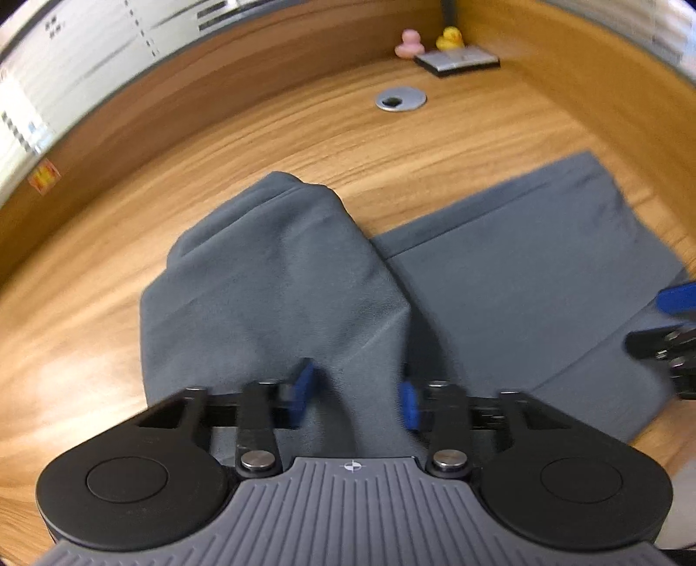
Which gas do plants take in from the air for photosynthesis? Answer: Carbon dioxide
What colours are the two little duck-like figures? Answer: One pink, one yellow
Where along the depth axis is the grey garment at x=278, y=296, counting from the camera? Roughly is fine. Answer: 0.16 m
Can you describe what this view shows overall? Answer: A piece of dark grey fabric, partly bunched and partly flat, lies on a wooden surface. A black and grey gripper with blue parts reaches in from the bottom, and part of another device shows at the right edge. Two little duck-like figures and a small flat object sit near the back.
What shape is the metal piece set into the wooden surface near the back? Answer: It is a round disc with an opening in it.
If you measured straight from the grey garment at x=278, y=296 to the surface at x=386, y=106 with a ruler, what would you get? Roughly is fine. Answer: 0.26 m
